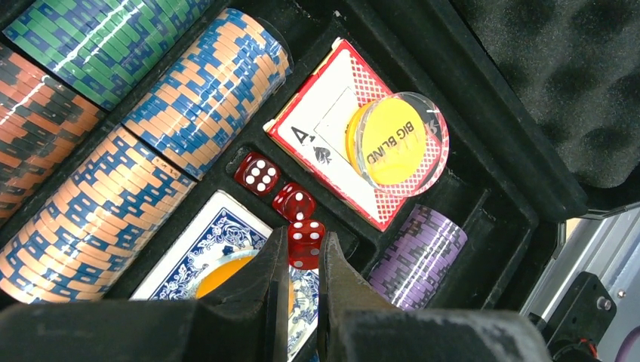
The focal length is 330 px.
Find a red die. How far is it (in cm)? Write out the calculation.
Pixel: (256, 175)
Edges: (241, 163), (274, 185)
Size in the image = √((274 - 241)² + (185 - 163)²) = 40 px
Real size ≈ 2.0 cm
Distance from the camera = focal length · real size / size in the image = 330 · 2.0 / 40 = 16.5 cm
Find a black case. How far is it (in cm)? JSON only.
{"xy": [507, 186], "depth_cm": 21.3}
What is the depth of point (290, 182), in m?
0.180
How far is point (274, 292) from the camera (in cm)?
7.9
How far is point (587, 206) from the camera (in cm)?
21.9
